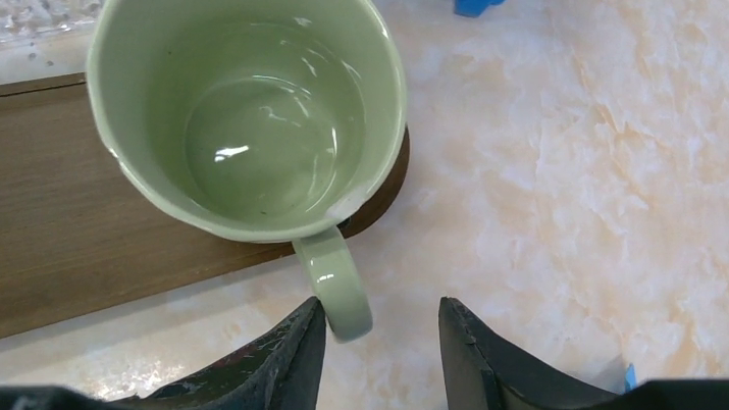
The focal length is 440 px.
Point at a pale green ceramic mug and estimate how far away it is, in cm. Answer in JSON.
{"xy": [250, 97], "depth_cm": 17.9}
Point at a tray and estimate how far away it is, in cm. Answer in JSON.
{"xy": [75, 249], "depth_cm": 18.9}
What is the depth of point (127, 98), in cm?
12.6
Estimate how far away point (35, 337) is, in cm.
20.7
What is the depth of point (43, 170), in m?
0.19
